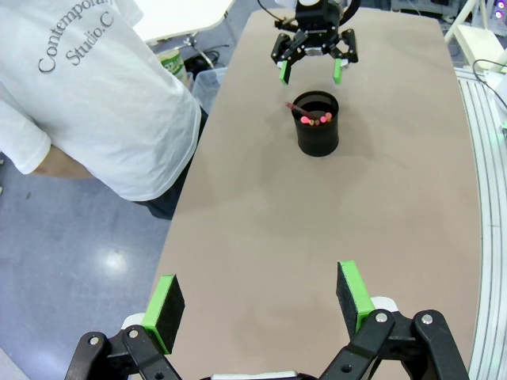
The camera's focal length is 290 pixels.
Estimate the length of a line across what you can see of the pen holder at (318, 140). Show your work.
Physical size ≈ 12.3 cm
Opposite edges: (315, 91), (315, 156)
Size in the image = 156 − 91 = 65 px
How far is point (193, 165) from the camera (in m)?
0.61
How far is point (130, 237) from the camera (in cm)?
170.8
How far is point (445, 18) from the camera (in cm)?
172.0
